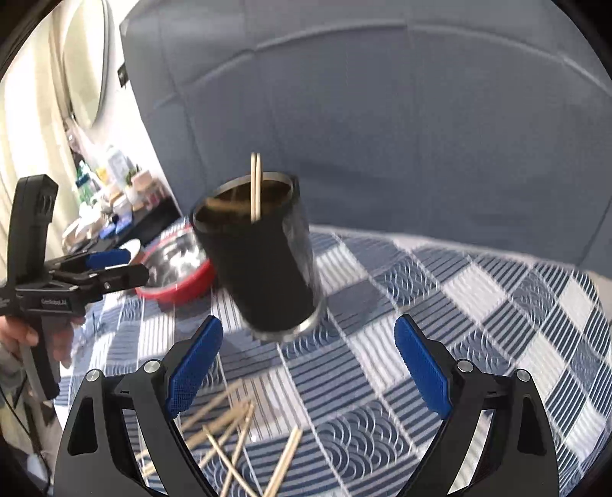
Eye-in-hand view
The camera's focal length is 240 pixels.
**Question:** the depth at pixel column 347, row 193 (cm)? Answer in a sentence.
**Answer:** The scene depth at pixel column 347, row 193 is 34.7 cm.

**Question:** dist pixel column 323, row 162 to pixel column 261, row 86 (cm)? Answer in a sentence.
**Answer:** The vector from pixel column 323, row 162 to pixel column 261, row 86 has a length of 15.0 cm.

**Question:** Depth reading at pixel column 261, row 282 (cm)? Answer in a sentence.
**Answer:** Along the camera's viewing axis, pixel column 261, row 282 is 20.7 cm out.

